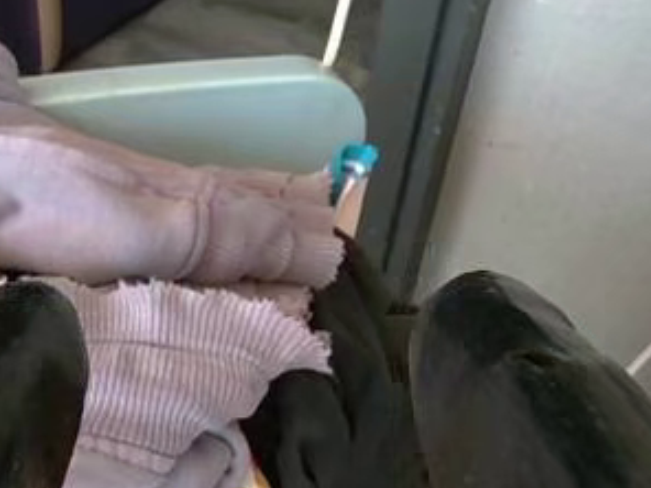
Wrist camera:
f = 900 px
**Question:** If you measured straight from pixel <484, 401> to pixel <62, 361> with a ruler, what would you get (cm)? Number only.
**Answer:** 4.3

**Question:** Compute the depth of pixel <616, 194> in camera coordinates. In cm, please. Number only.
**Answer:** 80.9

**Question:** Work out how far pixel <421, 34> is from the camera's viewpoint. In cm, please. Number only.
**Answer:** 73.6

